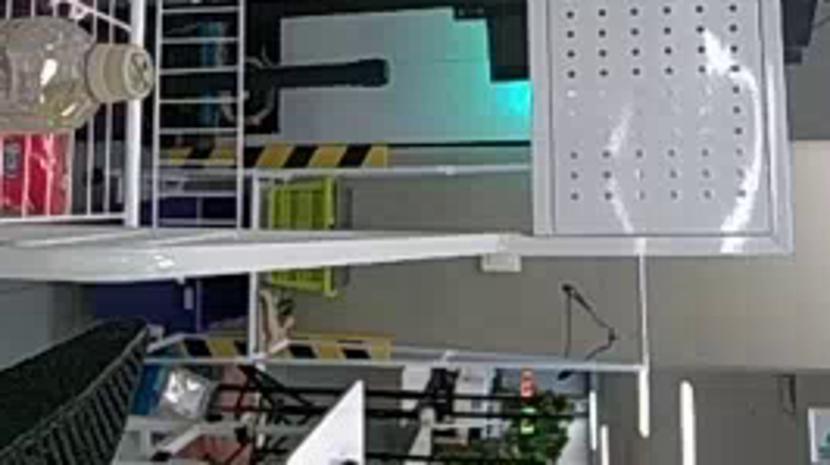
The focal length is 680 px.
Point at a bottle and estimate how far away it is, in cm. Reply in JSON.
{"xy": [20, 76], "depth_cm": 34.0}
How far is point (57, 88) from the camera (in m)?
0.348
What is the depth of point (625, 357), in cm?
195.6
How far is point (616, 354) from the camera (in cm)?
196.0
